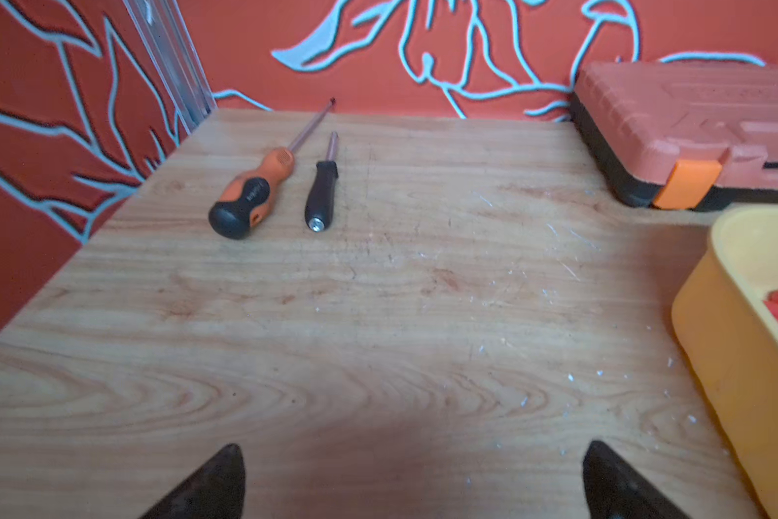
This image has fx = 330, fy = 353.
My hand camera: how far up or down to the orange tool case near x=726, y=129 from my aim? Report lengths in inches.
up 2.5 inches
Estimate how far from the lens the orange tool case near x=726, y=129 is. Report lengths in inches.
10.8 inches
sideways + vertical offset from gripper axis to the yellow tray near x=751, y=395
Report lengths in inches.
right 6.0 inches / down 1.0 inches
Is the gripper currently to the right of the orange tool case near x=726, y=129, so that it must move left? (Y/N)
N
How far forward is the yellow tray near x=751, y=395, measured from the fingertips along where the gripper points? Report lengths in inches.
1.9 inches
